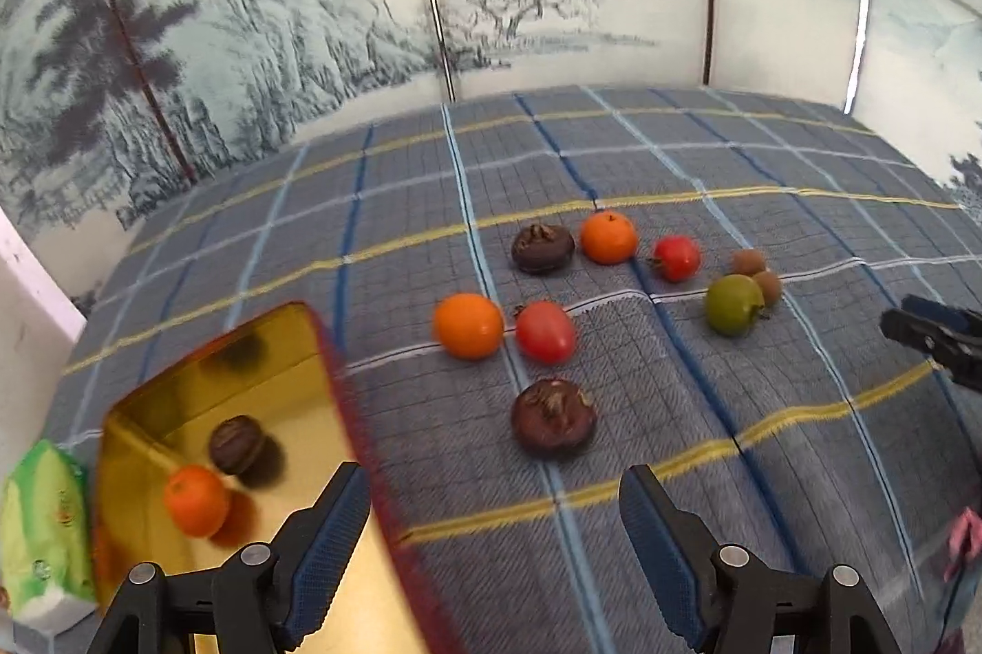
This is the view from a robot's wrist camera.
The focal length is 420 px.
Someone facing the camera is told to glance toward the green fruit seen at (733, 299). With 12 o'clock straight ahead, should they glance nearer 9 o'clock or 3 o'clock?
9 o'clock

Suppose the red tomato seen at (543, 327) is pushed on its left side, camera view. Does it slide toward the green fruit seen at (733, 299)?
yes

